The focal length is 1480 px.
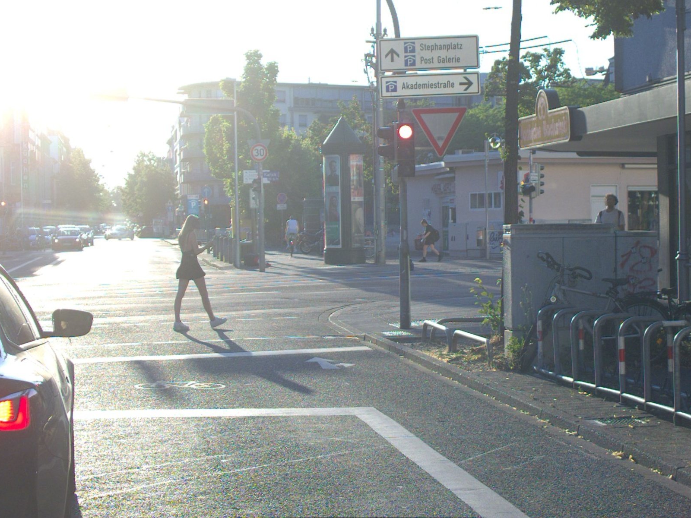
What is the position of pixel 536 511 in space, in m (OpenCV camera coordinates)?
(1.05, 1.39, 8.17)

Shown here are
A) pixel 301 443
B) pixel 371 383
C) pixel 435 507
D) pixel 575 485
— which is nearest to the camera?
pixel 435 507

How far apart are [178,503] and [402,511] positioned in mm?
1276

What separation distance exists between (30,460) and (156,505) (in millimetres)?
3491

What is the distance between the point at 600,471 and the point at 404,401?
12.9 feet

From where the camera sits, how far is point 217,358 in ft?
58.3

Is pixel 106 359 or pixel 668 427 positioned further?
pixel 106 359

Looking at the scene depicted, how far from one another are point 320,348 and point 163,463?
9629 millimetres

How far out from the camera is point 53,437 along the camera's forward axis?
16.7 feet

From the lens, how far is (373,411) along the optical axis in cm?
1277

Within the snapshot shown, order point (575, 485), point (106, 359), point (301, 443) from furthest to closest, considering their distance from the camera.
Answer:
point (106, 359), point (301, 443), point (575, 485)

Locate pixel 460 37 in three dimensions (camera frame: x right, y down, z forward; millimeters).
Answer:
(1699, -3260, 21935)

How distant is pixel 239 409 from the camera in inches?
505

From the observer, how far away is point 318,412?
12576 millimetres

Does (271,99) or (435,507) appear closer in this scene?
(435,507)

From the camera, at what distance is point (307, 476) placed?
30.5 ft

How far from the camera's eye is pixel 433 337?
20141 mm

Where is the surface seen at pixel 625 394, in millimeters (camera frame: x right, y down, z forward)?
(2348, 1129, 12396)

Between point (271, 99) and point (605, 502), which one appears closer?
point (605, 502)

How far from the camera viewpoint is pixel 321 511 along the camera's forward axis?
320 inches

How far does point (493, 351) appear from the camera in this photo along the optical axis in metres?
16.8

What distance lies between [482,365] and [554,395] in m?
3.07

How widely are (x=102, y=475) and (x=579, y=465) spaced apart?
10.2ft
